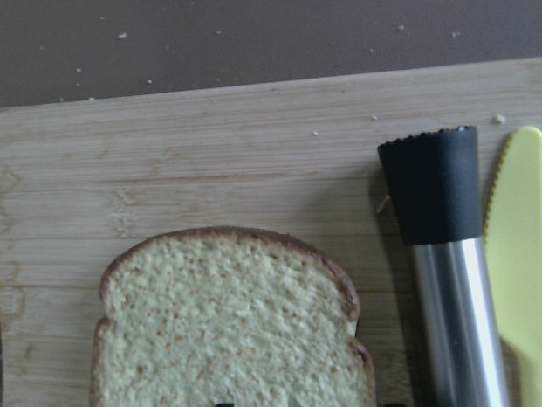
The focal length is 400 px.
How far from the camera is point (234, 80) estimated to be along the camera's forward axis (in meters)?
0.187

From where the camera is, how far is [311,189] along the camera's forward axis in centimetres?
16.2

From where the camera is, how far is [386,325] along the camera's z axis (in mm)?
156

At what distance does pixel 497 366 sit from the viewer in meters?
0.129

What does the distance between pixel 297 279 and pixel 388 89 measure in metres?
0.081

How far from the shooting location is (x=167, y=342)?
15.5 centimetres

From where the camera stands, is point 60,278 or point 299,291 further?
point 60,278

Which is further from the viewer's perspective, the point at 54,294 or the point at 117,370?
the point at 54,294

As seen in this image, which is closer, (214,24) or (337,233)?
(337,233)

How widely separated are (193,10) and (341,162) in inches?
4.09

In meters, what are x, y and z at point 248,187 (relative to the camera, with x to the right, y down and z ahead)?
(-0.009, -0.007, 0.167)

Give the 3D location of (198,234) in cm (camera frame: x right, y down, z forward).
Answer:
(-2.7, 1.2, 15.3)

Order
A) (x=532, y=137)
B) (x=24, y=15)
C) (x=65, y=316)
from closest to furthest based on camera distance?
(x=532, y=137) < (x=65, y=316) < (x=24, y=15)

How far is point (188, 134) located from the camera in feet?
0.568

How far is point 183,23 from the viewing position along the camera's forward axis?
0.192m

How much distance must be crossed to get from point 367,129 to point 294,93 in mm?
33

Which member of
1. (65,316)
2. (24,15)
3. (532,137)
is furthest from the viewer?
(24,15)

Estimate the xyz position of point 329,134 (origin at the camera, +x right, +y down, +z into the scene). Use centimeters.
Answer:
(2.3, -2.7, 16.1)

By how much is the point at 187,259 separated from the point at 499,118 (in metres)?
0.128

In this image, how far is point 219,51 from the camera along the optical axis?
7.40 inches

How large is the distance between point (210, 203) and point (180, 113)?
41mm

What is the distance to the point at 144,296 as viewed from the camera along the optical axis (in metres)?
0.157

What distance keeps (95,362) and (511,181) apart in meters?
0.173
